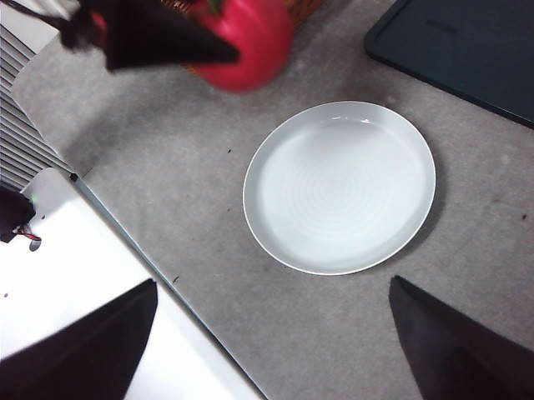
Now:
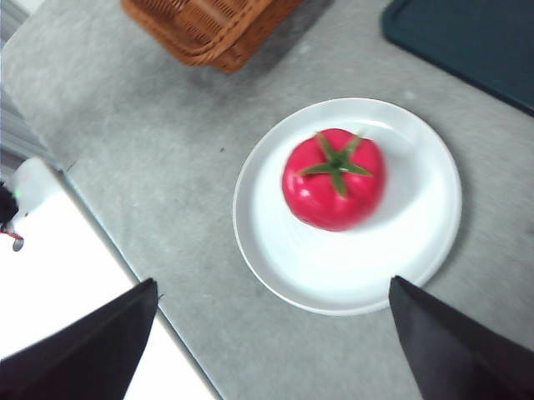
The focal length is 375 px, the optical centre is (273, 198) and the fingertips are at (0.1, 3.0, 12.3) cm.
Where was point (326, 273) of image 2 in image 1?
[325, 246]
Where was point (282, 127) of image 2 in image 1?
[283, 128]
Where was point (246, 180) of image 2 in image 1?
[253, 174]
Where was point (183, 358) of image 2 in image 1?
[196, 332]
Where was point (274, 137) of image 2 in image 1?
[276, 137]
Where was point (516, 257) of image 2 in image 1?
[484, 221]
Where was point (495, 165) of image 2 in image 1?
[462, 150]
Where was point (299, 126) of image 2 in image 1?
[298, 126]
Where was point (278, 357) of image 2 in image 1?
[286, 320]
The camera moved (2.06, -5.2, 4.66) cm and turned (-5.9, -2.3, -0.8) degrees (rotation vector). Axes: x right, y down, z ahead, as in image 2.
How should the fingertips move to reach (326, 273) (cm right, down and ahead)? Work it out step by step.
Same point in image 1: (325, 246)
Lens distortion: small
With the camera's turn undone = (325, 246) rotated by (5.9, 2.3, 0.8) degrees = (340, 208)
Parallax in y = 208 - 273 = -65 px
Pixels from centre = 208 - 198 = 10 px
Depth = (focal length * move down - pixels from centre * move ahead) / parallax = (375 * (-5.2) - 10 * 4.66) / (-65) = (-1950 - 46.6) / (-65) = -1996.6 / (-65) = 30.7 cm
Right of the camera = (x - centre x) * depth / focal length = (326 - 273) * 30.7 / 375 = 4.3 cm
Down from the camera = (y - centre y) * depth / focal length = (273 - 198) * 30.7 / 375 = 6.1 cm
From the fingertips = (right, down, depth) - fingertips = (4.3, 6.1, 30.7) - (0.1, 3.0, 12.3) = (4.2, 3.1, 18.4) cm
Is that point where the fingertips would close? no
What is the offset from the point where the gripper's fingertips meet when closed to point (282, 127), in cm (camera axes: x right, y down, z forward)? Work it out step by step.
Same point in image 1: (283, 128)
Lens distortion: small
With the camera's turn undone = (283, 128) rotated by (5.9, 2.3, 0.8) degrees = (300, 87)
Parallax in y = 87 - 127 = -40 px
Pixels from centre = 87 - 198 = -111 px
Depth = (focal length * move down - pixels from centre * move ahead) / parallax = (375 * (-5.2) - (-111) * 4.66) / (-40) = (-1950 - (-517.26)) / (-40) = -1432.74 / (-40) = 35.8 cm
Right of the camera = (x - centre x) * depth / focal length = (282 - 273) * 35.8 / 375 = 0.9 cm
Down from the camera = (y - centre y) * depth / focal length = (127 - 198) * 35.8 / 375 = -6.8 cm
From the fingertips = (right, down, depth) - fingertips = (0.9, -6.8, 35.8) - (0.1, 3.0, 12.3) = (0.8, -9.8, 23.5) cm
Is that point where the fingertips would close? no
